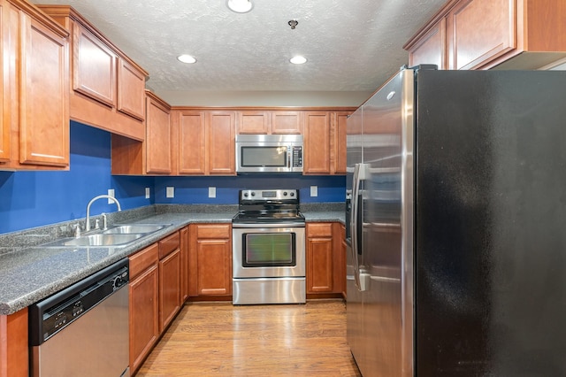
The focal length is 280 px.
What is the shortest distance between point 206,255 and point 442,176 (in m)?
2.50

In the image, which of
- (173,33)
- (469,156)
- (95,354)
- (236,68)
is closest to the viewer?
(469,156)

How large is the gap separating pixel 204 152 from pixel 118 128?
121 cm

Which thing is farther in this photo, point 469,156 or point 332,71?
point 332,71

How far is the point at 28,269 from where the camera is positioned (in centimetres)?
130

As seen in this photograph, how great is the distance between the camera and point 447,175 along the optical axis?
3.77 feet

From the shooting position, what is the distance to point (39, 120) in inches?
54.0

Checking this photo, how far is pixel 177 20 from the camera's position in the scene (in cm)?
193

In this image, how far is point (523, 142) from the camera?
1136 millimetres

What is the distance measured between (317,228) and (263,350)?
4.33 feet

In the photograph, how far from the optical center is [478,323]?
3.82ft

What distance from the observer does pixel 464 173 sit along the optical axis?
1148 millimetres

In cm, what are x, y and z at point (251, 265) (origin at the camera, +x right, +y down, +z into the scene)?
(-34, 83, 298)

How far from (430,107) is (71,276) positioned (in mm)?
1726

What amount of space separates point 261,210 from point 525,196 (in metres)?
2.75

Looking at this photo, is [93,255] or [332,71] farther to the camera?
[332,71]

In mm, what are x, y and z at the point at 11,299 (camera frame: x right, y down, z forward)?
(-973, 398, 991)

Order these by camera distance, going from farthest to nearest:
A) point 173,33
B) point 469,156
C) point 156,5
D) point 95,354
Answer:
point 173,33
point 156,5
point 95,354
point 469,156

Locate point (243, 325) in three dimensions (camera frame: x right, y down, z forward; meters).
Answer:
(-0.37, 1.27, 2.58)

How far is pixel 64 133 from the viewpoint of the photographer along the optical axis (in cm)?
154

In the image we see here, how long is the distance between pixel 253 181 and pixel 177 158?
3.18 ft

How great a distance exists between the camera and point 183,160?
3.29m

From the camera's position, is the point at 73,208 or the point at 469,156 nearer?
the point at 469,156
